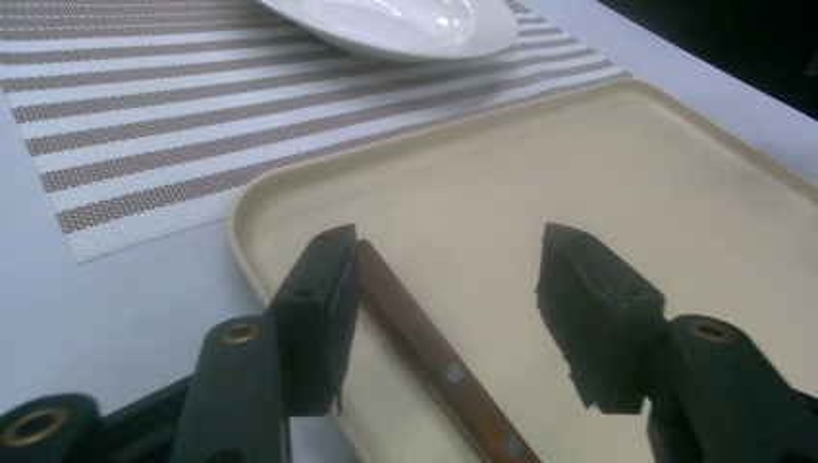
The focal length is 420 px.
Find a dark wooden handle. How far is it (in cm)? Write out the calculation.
Position in the image: (425, 348)
Opposite edges: (422, 373), (452, 349)
Apparent size = sqrt((452 - 422)^2 + (373 - 349)^2) = 38 px
True size: about 1.3 cm
Distance = focal length * true size / apparent size = 420 * 1.3 / 38 = 14.4 cm
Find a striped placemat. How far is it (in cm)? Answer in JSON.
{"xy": [174, 95], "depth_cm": 21.2}
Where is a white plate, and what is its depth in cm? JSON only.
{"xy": [384, 29], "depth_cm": 31.6}
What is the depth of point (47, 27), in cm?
22.1
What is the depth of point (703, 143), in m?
0.33
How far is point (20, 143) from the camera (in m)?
0.17
